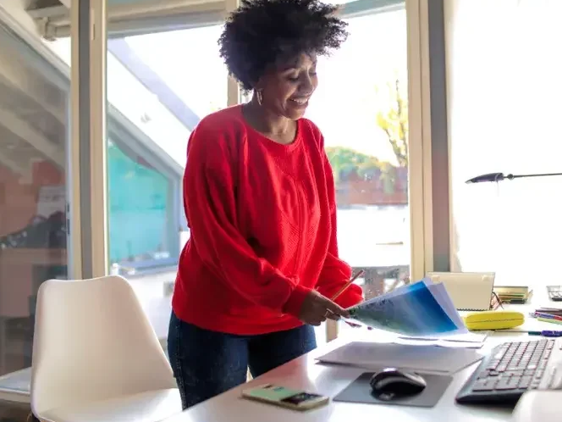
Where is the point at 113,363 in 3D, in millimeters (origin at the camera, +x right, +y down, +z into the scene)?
(-555, 509, 2407)

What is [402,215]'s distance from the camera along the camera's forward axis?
298 cm

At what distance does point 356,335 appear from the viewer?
5.96 ft

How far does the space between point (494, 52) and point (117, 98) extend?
200 cm

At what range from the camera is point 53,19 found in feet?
12.9

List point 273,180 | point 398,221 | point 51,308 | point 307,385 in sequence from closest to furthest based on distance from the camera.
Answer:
1. point 307,385
2. point 273,180
3. point 51,308
4. point 398,221

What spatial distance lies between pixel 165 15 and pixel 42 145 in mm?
1051

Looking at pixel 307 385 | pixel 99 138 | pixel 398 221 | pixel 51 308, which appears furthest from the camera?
pixel 99 138

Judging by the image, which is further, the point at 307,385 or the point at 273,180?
the point at 273,180

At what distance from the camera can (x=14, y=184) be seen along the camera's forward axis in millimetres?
4129

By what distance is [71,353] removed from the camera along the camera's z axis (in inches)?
92.1

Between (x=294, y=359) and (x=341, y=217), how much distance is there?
1662 mm

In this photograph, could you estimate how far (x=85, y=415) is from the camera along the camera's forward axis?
215 cm

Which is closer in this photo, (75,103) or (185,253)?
(185,253)

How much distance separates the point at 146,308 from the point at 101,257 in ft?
1.61

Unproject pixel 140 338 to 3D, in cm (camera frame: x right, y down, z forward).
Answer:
(-48, 44, 246)

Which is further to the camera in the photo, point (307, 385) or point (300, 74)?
point (300, 74)

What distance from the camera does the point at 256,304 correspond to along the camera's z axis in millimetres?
1614

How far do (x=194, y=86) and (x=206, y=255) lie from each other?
2149mm

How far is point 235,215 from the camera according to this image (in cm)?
163

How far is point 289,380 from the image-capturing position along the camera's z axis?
1.35 m

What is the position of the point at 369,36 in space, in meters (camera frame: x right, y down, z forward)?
(0.38, -0.75, 3.03)

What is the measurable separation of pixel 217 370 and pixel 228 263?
0.88 feet
